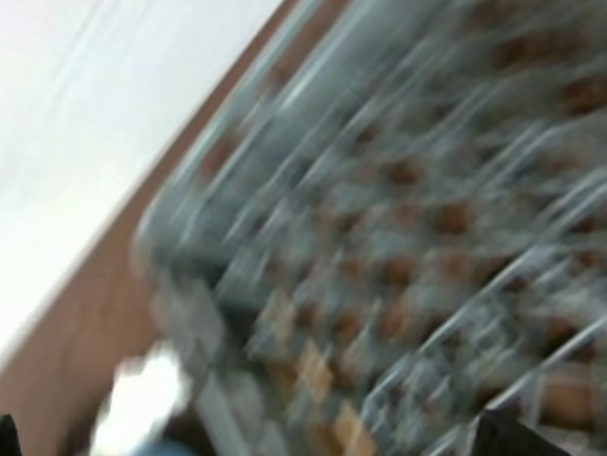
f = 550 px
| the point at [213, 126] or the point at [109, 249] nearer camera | the point at [213, 126] |
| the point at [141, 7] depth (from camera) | 504 millimetres |
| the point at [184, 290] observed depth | 438 millimetres |
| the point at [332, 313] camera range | 429 millimetres |
